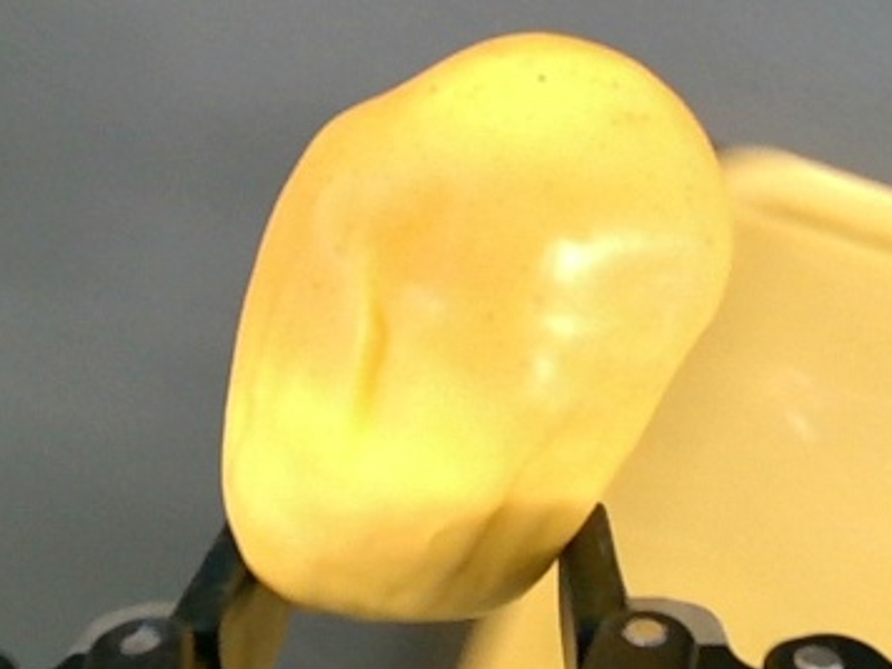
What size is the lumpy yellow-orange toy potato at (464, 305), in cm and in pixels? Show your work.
Physical size ~ 8.4 cm
Edges: (290, 597), (616, 53)
Size in the image = sqrt((616 - 290)**2 + (597 - 53)**2) = 634 px
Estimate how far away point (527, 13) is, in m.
0.300
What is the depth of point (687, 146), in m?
0.131
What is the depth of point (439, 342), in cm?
11.5
